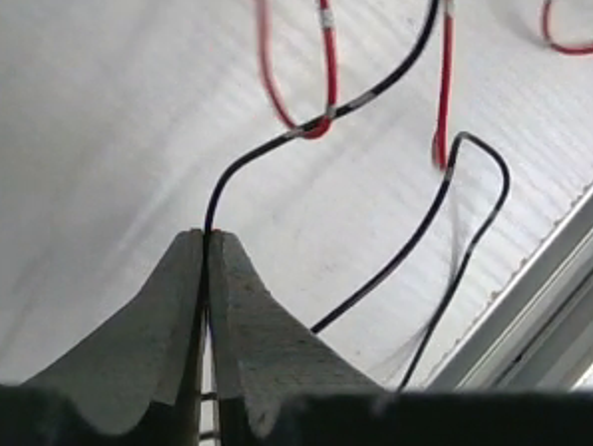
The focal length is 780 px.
The point at (88, 381) or the point at (239, 309): which one is farther away from the camera? Answer: the point at (239, 309)
I'd like to know the distance between the point at (211, 46) and the point at (88, 381). Use mm. Answer: about 103 millimeters
Let me check the distance from the point at (18, 363) to the point at (239, 309). Use mm. Answer: about 97 millimeters
Estimate the true distance between the point at (460, 102) and the point at (293, 34). Use mm. Answer: about 46 millimeters
From the camera, how far is the point at (18, 363) in mm? Answer: about 179 millimeters
How far away from the viewer does the point at (211, 46) sit in mm? Answer: about 166 millimeters
